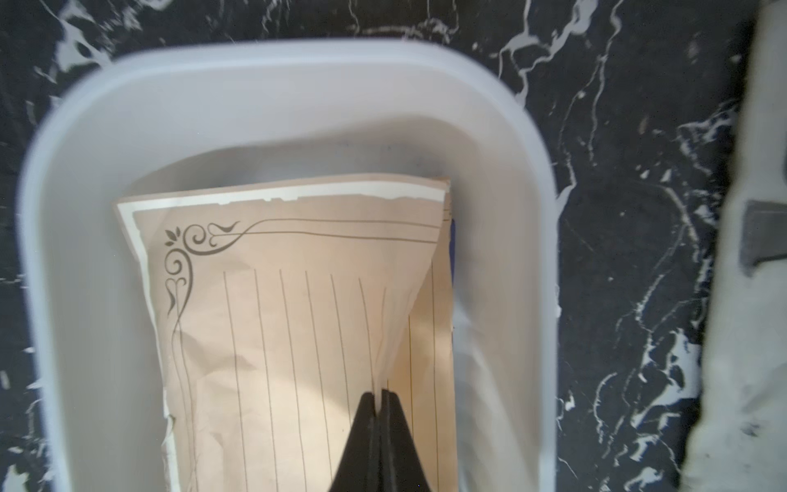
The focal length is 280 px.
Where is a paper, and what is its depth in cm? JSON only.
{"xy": [288, 274], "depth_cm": 11.3}
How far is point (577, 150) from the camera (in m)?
0.148
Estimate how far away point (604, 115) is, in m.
0.147
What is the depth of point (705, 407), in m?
0.156
